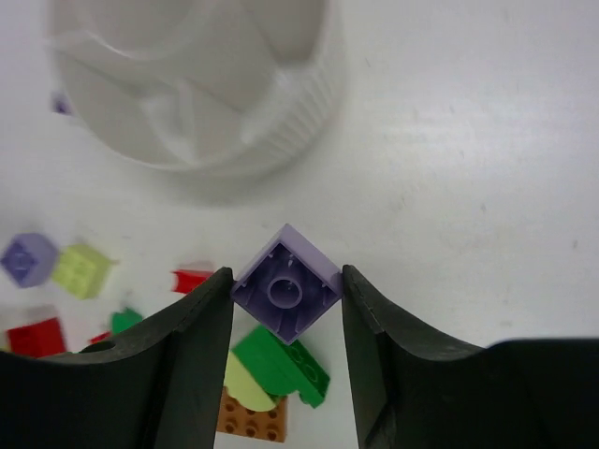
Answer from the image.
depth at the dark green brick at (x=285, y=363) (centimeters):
24
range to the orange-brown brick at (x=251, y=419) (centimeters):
27
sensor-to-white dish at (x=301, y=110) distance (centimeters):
18
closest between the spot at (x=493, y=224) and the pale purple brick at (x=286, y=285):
pale purple brick at (x=286, y=285)
